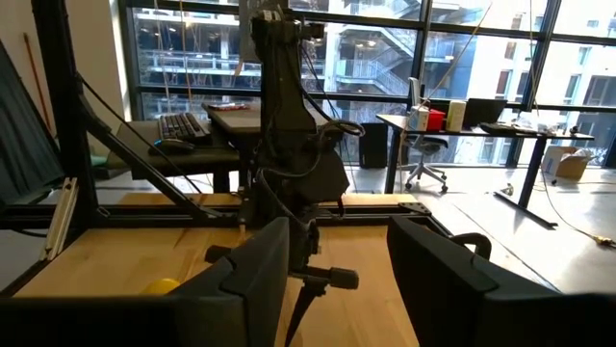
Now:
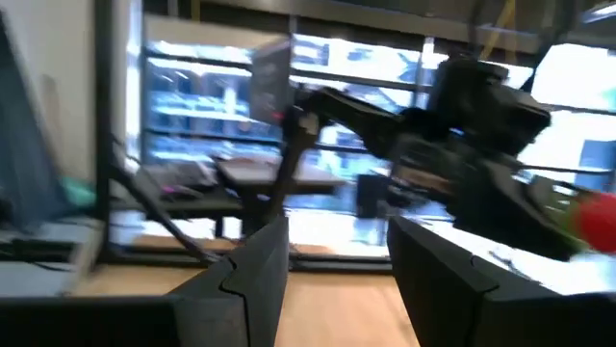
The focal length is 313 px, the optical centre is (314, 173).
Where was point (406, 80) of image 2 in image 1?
[411, 18]
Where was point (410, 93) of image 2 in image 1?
[416, 33]
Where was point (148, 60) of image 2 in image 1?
[132, 11]
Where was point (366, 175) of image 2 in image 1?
[369, 124]
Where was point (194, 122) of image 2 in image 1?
[189, 78]
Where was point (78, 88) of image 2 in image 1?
hidden
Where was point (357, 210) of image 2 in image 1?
[360, 160]
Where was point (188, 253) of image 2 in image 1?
[180, 211]
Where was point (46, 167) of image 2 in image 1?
[38, 133]
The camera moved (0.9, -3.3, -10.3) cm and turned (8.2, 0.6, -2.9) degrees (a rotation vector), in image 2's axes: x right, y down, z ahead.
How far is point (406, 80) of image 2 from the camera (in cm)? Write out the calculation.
Same point in image 1: (411, 18)
Lens distortion: small
With the camera's turn undone = (411, 18) rotated by (-8.2, -0.6, 2.9) degrees = (408, 75)
Parallax in y = 75 - 80 = -5 px, too small to triangulate
Depth by eye ≈ 365.7 cm
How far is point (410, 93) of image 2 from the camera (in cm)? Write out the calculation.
Same point in image 1: (416, 33)
Lens distortion: small
With the camera's turn undone = (416, 33) rotated by (-8.2, -0.6, 2.9) degrees = (413, 89)
Parallax in y = 89 - 93 = -4 px, too small to triangulate
Depth by eye ≈ 371.5 cm
